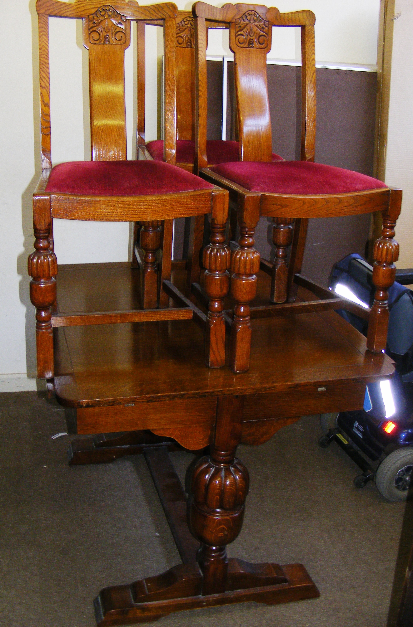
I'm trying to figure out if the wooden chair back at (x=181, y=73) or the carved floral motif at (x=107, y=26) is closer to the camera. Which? It looks like the carved floral motif is nearer.
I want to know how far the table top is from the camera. The depth is 2.21 m.
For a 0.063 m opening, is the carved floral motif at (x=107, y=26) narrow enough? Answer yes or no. no
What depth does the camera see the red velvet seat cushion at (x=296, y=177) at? Close to 2.15 m.
